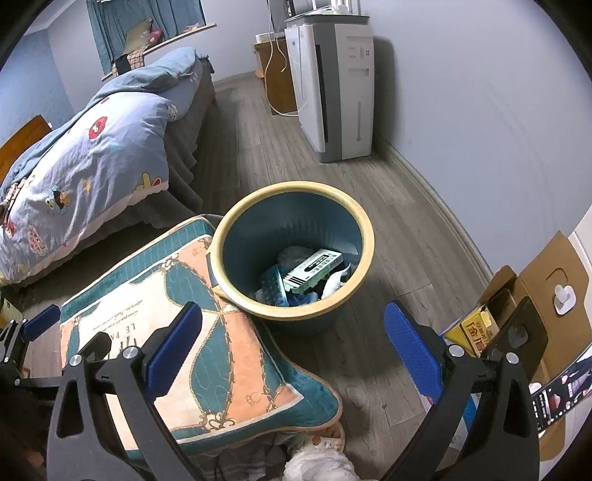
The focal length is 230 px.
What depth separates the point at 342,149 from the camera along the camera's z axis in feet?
2.782

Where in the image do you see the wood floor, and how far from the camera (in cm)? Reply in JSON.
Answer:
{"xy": [400, 207], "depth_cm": 70.2}

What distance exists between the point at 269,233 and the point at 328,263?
0.457ft

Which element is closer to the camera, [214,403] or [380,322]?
[214,403]

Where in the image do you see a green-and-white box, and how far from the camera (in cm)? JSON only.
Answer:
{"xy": [313, 268], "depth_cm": 47.0}

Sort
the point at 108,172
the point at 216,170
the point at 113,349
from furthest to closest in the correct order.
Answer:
the point at 216,170 → the point at 108,172 → the point at 113,349

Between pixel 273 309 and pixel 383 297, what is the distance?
14.24 inches

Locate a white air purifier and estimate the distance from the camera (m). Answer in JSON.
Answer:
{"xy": [333, 92], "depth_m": 0.649}

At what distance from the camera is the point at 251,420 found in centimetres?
22.3

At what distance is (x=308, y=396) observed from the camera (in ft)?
0.871

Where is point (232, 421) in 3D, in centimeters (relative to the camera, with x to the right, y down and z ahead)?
(-7.8, 23.3, 22.1)

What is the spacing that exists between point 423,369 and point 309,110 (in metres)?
0.919

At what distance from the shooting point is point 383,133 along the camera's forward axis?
82.5 cm

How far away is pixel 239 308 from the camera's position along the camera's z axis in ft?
1.065

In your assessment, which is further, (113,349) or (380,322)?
(380,322)

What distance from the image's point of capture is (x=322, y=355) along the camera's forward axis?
0.473 metres

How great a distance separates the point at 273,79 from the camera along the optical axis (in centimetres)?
106.9

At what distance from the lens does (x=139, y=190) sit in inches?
17.44

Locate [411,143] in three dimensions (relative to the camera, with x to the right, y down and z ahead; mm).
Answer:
(411, -346, 660)

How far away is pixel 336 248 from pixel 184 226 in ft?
1.085

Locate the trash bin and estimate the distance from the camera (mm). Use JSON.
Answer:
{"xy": [360, 236], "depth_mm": 351}
